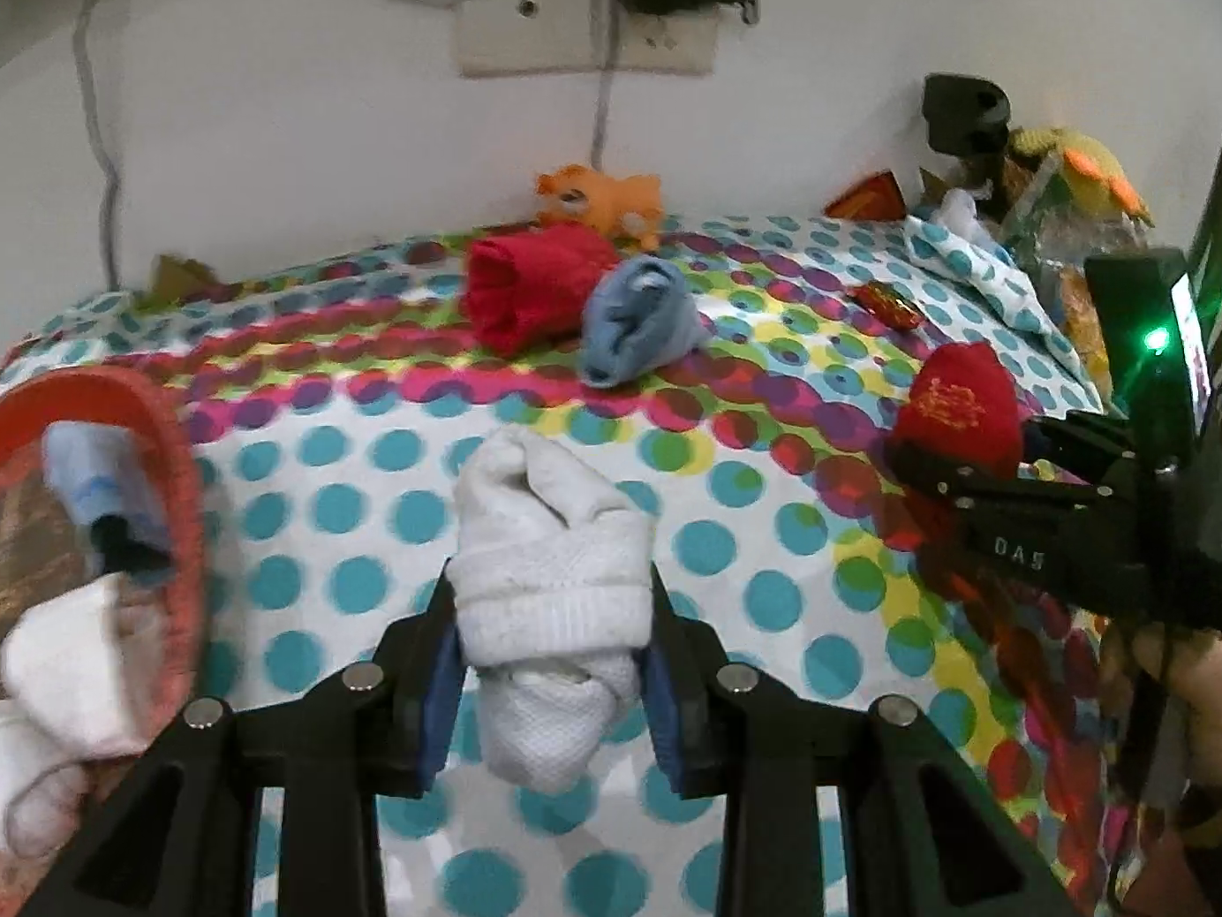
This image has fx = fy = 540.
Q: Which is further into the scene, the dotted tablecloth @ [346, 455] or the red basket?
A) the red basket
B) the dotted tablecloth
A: B
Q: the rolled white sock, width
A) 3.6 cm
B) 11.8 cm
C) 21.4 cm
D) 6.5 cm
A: A
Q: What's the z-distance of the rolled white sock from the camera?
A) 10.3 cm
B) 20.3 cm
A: A
